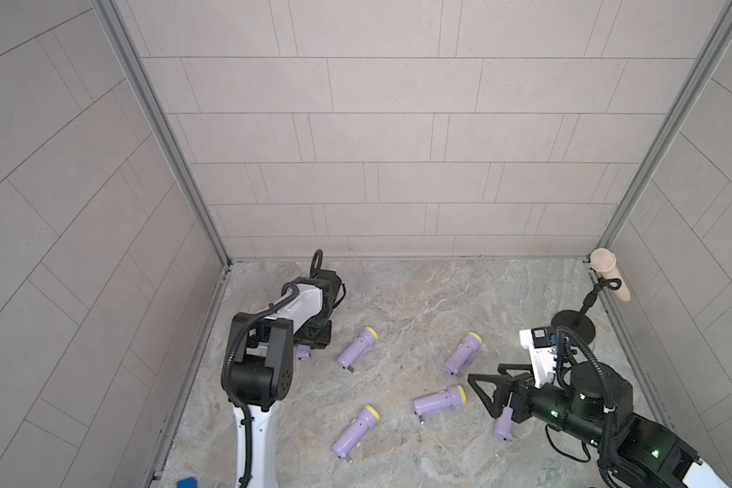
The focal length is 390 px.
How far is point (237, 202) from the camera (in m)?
1.084
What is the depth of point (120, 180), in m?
0.812
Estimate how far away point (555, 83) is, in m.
0.867
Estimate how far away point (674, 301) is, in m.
0.912
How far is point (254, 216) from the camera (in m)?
1.110
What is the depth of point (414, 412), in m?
0.884
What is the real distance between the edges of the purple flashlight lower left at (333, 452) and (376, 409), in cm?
12.4
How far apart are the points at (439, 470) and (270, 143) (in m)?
0.850
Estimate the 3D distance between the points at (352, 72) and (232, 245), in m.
0.638
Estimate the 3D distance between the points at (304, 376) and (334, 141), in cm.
57.8
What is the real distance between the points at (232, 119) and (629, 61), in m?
0.882
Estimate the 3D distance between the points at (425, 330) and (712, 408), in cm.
63.9
